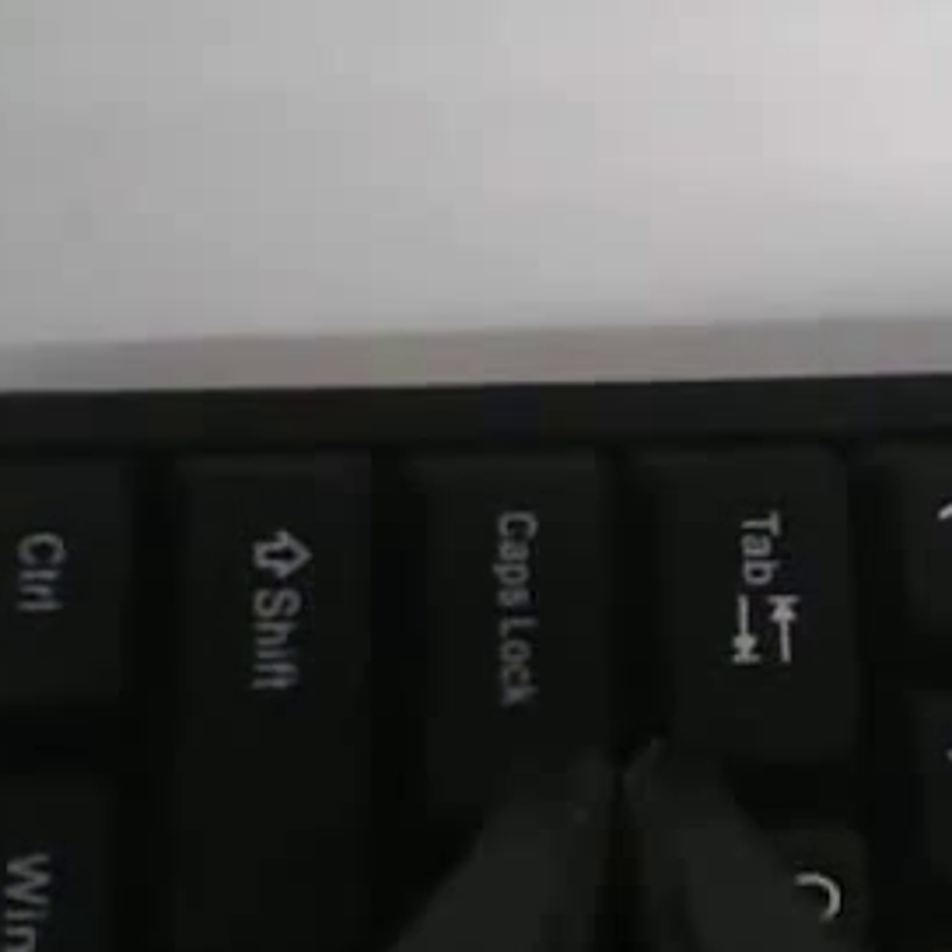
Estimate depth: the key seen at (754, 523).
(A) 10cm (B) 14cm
B
